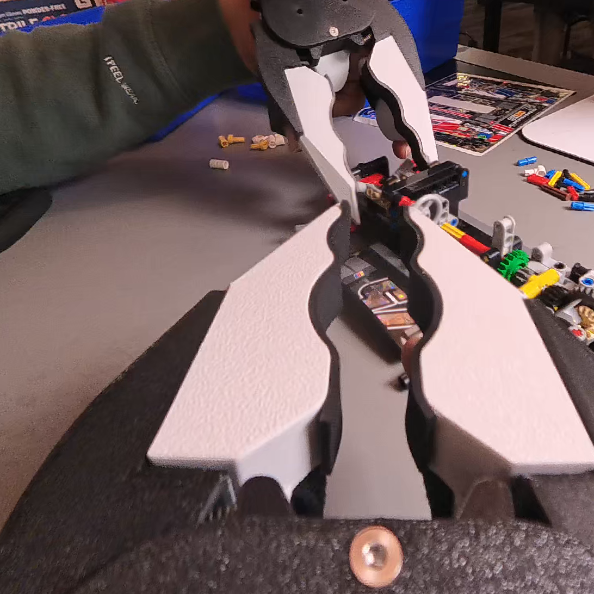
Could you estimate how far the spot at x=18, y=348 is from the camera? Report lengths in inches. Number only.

11.1

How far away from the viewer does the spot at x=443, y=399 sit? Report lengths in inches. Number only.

2.8

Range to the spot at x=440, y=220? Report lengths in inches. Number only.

9.4

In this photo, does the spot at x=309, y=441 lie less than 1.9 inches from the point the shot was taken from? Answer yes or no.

No

